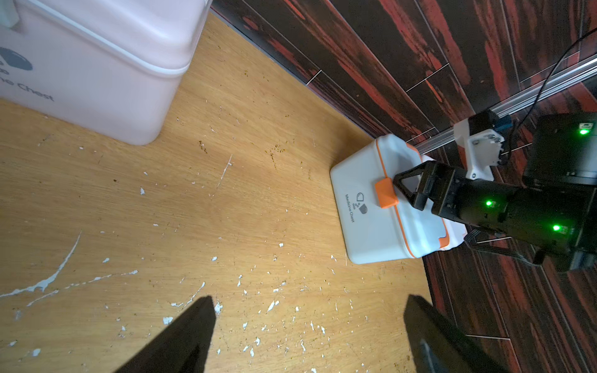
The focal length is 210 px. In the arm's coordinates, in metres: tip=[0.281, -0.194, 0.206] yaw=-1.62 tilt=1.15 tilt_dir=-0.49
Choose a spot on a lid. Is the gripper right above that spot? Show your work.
Lid: at (154, 29)
Where the gripper would land: (177, 311)
Gap right in the picture ≈ -0.097 m
Gap up in the picture ≈ 0.151 m
Picture right, in the arm's axes = (cos(yaw), sin(yaw)) = (cos(-1.62), sin(-1.62)) = (-0.049, -0.999)
Picture up, in the arm's axes = (-sin(yaw), cos(yaw)) = (0.999, -0.049)
Move = gap right × picture right + gap up × picture up = -0.097 × (-0.049, -0.999) + 0.151 × (0.999, -0.049) = (0.156, 0.090) m
Goal = tip + move = (0.281, -0.194) + (0.156, 0.090) = (0.437, -0.104) m
Distance to move = √(0.156² + 0.090²) = 0.180 m
Lined up (within 0.02 m)? 0.180 ≥ 0.02, so no
